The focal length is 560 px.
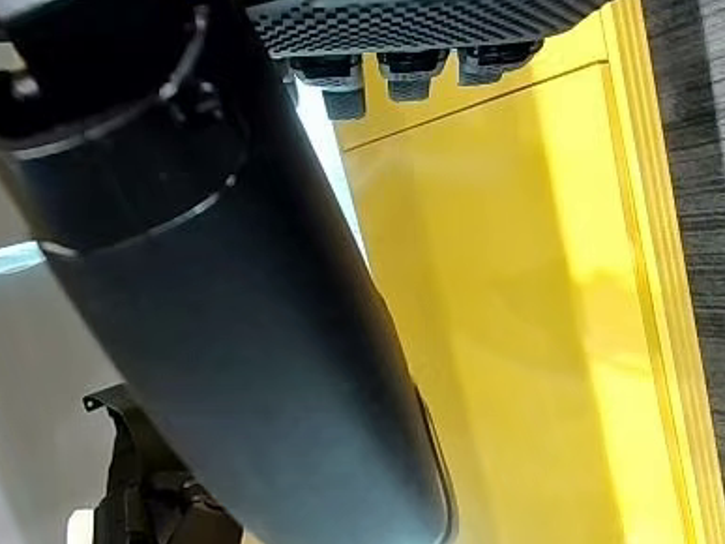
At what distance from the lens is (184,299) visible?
0.063 metres

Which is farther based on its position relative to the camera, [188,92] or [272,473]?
[272,473]

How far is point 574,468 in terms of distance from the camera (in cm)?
66.5

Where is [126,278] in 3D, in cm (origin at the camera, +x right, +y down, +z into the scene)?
(-2.6, 0.1, 6.2)

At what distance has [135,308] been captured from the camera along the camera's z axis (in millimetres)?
64

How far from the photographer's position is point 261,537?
96 mm

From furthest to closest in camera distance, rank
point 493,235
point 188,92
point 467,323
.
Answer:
point 467,323 > point 493,235 > point 188,92

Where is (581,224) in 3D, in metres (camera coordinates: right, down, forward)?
(0.211, -0.047, 0.551)

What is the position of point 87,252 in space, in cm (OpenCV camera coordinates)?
(-3.0, -0.2, 6.0)

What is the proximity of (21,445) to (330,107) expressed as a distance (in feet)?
2.651

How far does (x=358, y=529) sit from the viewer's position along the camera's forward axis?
95 millimetres

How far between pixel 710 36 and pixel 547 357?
0.378 m

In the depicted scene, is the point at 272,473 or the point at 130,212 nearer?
the point at 130,212

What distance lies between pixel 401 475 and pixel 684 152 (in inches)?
26.94

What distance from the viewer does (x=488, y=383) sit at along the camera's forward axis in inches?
29.05

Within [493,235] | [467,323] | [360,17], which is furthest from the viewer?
[467,323]

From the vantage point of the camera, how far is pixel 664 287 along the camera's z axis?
51.8cm

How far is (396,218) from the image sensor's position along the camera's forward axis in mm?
783

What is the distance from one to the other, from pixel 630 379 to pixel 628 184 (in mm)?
194

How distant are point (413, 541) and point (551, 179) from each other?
0.512 meters

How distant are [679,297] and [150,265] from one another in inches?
22.32

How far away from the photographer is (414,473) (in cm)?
9.6

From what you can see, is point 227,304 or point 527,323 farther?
point 527,323
